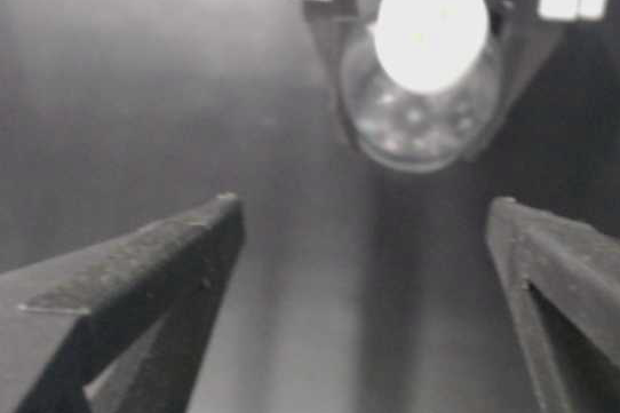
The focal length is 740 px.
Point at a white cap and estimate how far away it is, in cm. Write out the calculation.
Pixel: (430, 28)
Edges: (378, 11), (484, 47)
Apparent size = √((484 − 378)² + (47 − 11)²) = 112 px
Real size ≈ 3.5 cm
Depth = focal length × real size ÷ apparent size = 740 × 3.5 ÷ 112 = 23.1 cm
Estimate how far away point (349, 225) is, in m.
0.42
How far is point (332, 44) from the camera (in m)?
0.34
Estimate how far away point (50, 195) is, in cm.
43.1
